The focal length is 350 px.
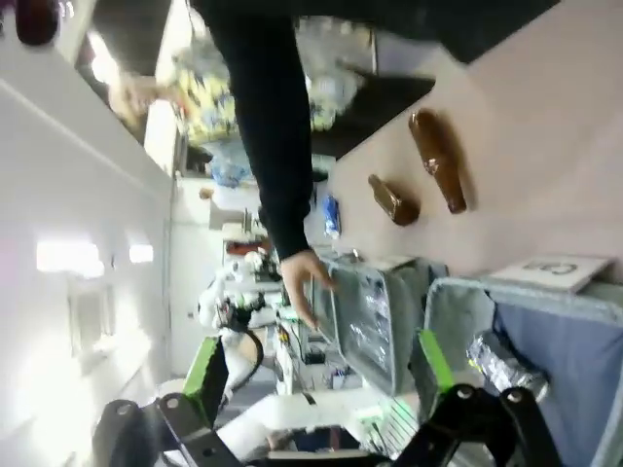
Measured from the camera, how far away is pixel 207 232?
5563 millimetres

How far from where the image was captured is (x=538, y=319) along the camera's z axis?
1.063ft

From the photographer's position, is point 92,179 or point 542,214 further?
point 92,179

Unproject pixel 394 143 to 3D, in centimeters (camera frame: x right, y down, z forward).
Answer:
(18.0, -21.2, 72.9)

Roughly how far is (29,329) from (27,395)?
0.46 m

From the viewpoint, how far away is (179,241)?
549.0 centimetres

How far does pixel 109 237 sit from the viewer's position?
128.21 inches

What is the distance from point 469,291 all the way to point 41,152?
8.938 ft

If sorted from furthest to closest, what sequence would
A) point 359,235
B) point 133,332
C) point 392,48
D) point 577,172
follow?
1. point 133,332
2. point 392,48
3. point 359,235
4. point 577,172

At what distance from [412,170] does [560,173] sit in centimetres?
35.9

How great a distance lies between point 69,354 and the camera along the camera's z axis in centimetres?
226.6

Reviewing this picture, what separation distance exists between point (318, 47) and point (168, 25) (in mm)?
4026

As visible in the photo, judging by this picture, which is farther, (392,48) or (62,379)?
(392,48)

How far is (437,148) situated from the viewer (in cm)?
49.8

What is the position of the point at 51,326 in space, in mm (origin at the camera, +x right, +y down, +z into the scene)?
(-1950, 640, 2048)

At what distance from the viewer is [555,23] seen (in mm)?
272

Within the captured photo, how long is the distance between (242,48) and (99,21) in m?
4.31

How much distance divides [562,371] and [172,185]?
6.00 meters

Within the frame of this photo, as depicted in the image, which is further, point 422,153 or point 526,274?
point 422,153

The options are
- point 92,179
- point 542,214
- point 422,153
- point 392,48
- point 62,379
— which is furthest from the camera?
point 92,179

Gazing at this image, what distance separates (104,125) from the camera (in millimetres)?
2955

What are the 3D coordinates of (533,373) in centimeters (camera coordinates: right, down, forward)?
(24.0, 14.3, 30.6)

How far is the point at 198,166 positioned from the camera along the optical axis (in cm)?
563.7
